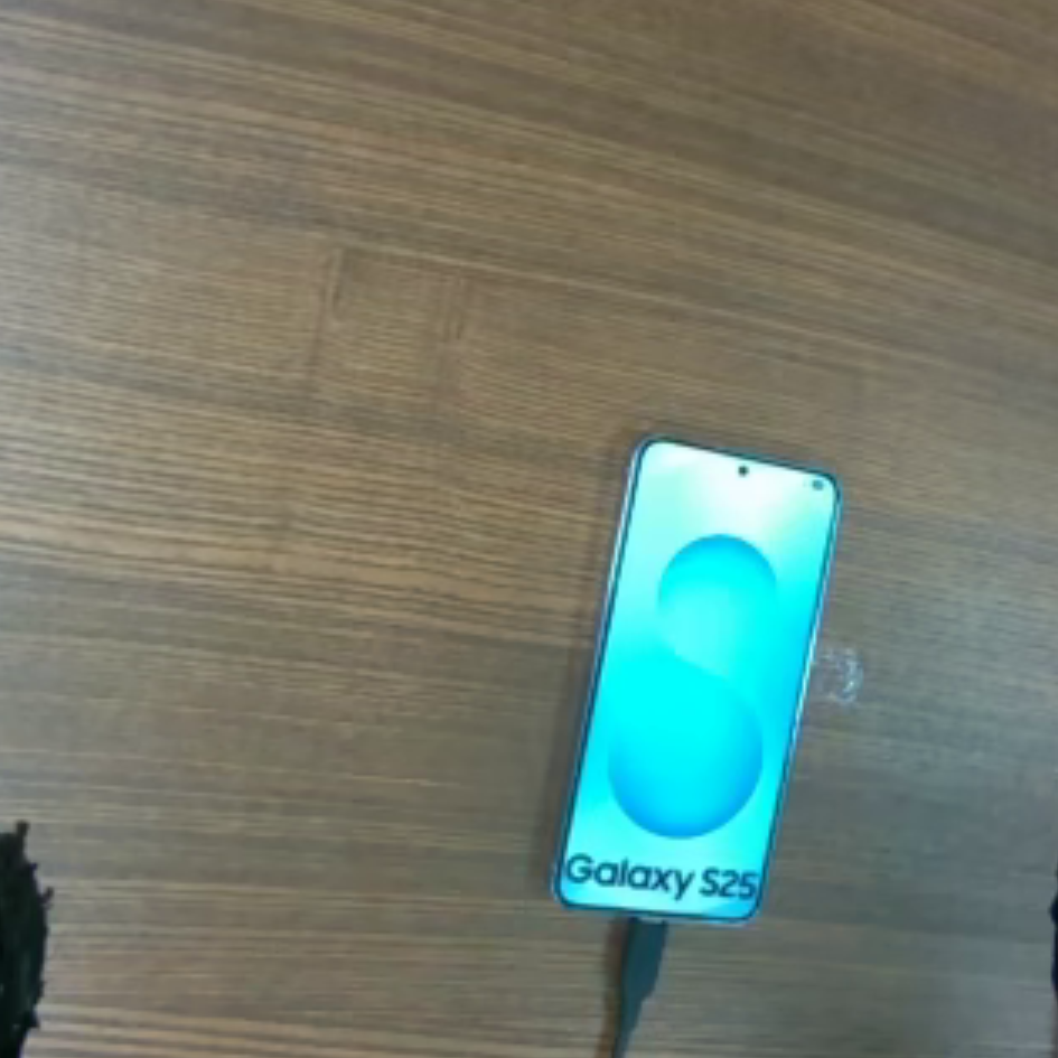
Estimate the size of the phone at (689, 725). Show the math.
Actual size ≈ 14.5 cm
Opposite edges: (654, 914), (741, 455)
Size in the image = √((741 − 654)² + (914 − 455)²) = 467 px
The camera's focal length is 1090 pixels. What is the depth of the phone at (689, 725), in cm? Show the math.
Depth = focal length × actual size / size in the image = 1090 × 14.5 / 467 = 33.8 cm
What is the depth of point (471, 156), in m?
0.321
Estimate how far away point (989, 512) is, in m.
0.377
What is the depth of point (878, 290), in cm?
36.1
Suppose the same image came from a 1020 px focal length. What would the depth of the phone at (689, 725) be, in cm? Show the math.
Depth = focal length × actual size / size in the image = 1020 × 14.5 / 467 = 31.7 cm
